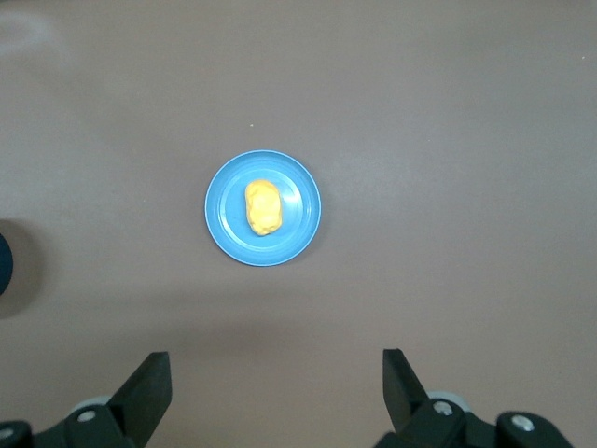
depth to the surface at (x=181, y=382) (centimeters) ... 63.5
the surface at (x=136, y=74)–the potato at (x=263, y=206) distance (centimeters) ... 33.3
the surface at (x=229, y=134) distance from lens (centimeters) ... 63.6
